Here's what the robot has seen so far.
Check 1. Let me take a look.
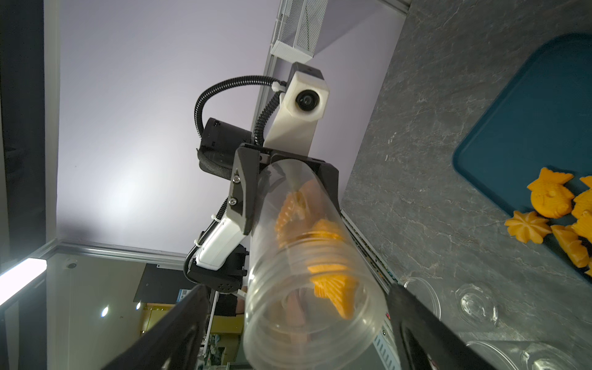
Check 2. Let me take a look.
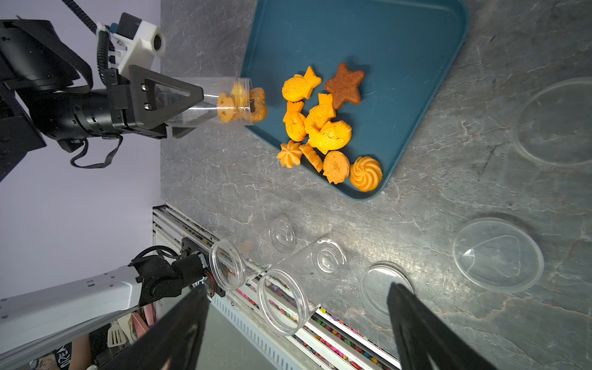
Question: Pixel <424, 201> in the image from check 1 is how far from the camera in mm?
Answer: 459 millimeters.

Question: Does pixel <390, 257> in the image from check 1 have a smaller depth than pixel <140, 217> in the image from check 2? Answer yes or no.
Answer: Yes.

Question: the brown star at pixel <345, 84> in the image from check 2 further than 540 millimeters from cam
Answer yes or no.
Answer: No.

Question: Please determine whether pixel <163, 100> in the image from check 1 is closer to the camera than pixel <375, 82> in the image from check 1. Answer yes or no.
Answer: Yes.

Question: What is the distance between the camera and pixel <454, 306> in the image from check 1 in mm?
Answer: 359 millimeters.

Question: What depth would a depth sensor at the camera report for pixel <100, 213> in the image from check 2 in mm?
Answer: 584 millimeters.

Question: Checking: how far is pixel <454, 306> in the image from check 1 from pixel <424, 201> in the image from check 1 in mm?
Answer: 189 millimeters.

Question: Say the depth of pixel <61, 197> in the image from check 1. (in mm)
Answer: 637 millimeters.

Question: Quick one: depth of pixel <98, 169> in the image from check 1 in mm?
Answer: 637 millimeters.

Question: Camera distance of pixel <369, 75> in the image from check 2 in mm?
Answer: 259 millimeters.

